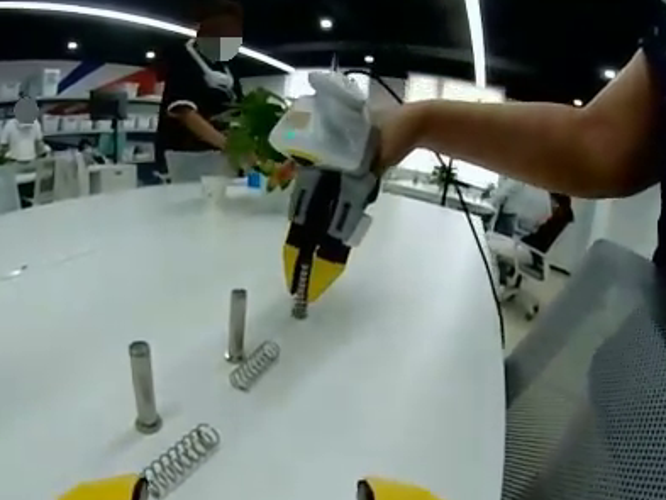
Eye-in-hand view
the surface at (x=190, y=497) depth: 5.2 inches.
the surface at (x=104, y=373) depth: 8.1 inches.
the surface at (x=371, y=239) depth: 29.3 inches.
